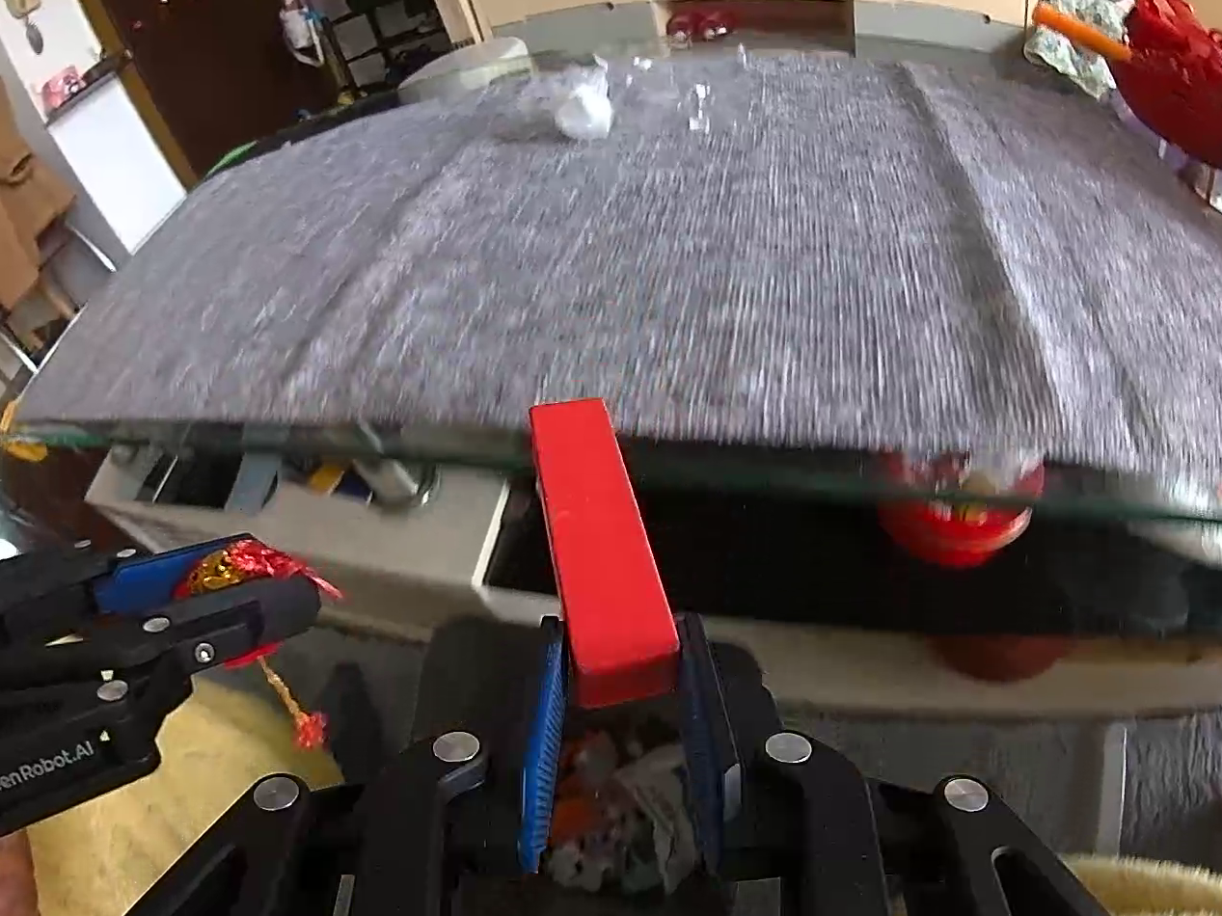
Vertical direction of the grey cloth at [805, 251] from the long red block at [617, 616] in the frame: up
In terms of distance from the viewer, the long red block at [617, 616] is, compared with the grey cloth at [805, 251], closer.
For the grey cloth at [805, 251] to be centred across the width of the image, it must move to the left.
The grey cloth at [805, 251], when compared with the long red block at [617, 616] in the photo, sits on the right.
